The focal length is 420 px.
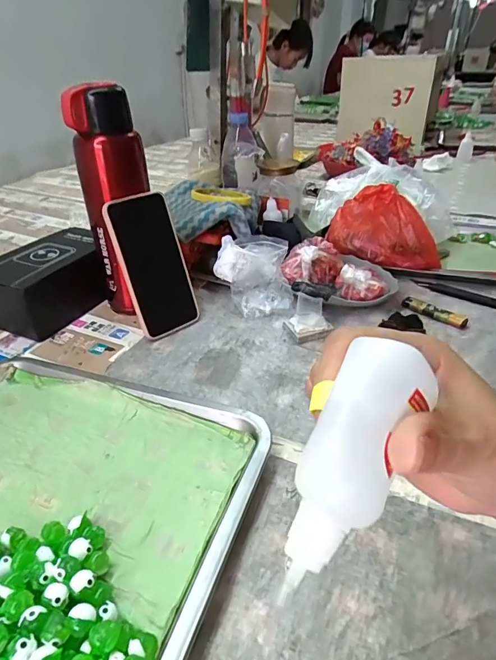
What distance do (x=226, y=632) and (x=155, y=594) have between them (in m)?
0.05

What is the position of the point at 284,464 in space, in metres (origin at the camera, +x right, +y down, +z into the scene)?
(0.030, 0.112, 0.354)

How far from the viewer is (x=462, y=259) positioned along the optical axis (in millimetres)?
668

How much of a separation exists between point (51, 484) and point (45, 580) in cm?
9.4

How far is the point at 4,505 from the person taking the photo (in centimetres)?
32.6

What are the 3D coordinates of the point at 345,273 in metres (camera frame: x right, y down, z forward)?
(0.127, -0.073, 0.550)

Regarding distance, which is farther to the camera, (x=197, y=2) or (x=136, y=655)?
(x=197, y=2)

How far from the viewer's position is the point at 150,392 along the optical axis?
1.315ft

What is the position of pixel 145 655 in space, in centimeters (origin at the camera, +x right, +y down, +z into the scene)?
(-5.6, 17.9, 23.2)

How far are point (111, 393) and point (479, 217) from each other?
754 mm

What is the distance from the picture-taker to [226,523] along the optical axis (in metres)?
0.29

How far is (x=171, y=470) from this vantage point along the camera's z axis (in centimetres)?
34.9

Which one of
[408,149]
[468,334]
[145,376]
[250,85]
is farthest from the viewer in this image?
[408,149]

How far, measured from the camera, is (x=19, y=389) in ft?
1.42

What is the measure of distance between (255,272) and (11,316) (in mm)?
303

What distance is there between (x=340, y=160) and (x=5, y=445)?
0.98m

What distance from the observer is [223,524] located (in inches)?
11.52

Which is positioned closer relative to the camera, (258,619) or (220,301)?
(258,619)

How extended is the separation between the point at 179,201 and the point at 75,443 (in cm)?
42.4

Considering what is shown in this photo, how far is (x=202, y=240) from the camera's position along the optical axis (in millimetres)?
604

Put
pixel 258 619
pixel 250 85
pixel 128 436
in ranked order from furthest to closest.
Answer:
pixel 250 85 > pixel 128 436 > pixel 258 619

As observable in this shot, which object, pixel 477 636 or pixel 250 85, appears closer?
pixel 477 636

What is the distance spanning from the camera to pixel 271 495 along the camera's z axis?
0.33 meters
